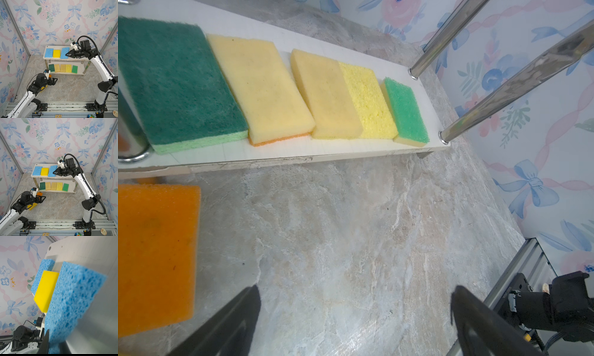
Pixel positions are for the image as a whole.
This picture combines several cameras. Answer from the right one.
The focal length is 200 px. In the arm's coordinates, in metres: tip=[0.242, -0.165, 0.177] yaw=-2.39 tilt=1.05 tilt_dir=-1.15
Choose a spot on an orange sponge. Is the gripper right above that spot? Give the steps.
Orange sponge: pixel (138, 256)
Spot straight below the gripper: (278, 299)
Error right in the picture ≈ -0.124 m
Error up in the picture ≈ 0.031 m
Picture right, in the arm's axes = (cos(yaw), sin(yaw)) = (cos(-2.39), sin(-2.39)) = (-0.731, -0.683)
Picture up, in the arm's axes = (-sin(yaw), cos(yaw)) = (0.683, -0.731)
Move = error right × picture right + error up × picture up = -0.124 × (-0.731, -0.683) + 0.031 × (0.683, -0.731) = (0.112, 0.062) m
Goal = tip + move = (0.242, -0.165) + (0.112, 0.062) = (0.354, -0.103) m
Distance to move = √(0.112² + 0.062²) = 0.128 m
Lined up (within 0.02 m)? 0.128 ≥ 0.02, so no
